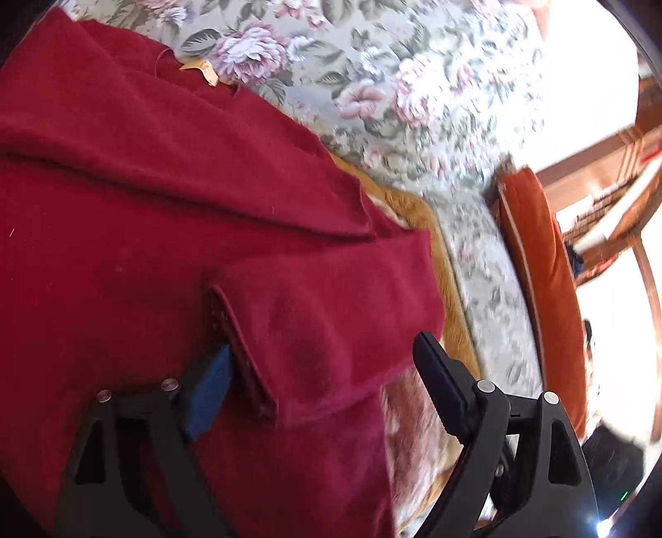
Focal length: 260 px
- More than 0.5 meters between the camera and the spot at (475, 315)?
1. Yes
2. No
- 2
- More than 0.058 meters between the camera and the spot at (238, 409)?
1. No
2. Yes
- 2
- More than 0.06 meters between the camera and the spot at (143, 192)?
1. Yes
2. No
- 1
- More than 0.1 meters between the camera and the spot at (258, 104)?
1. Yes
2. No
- 1
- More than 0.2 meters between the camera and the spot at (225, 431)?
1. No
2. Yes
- 1
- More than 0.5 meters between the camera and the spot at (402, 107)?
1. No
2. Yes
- 1
